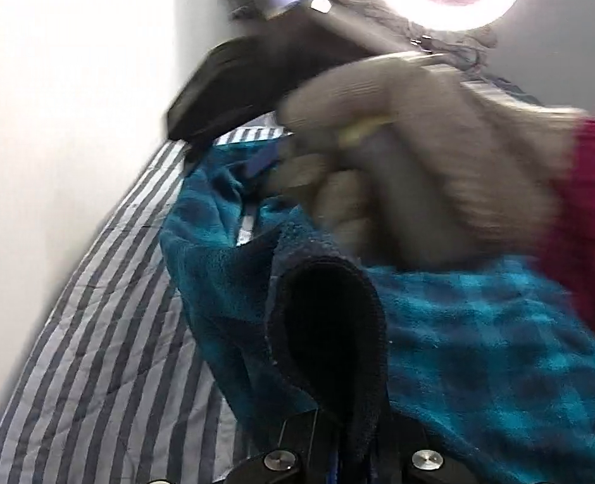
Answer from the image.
Work out how far the striped bed near (96,367) is from the camera's viewpoint. In centimeters, please. Number only.
26.9

Please identify which of pixel (380,103) and pixel (240,380) is nearest the camera.
pixel (380,103)

Between pixel (473,213) and pixel (549,476), what's the distance, in centimeters? Number only.
18.8

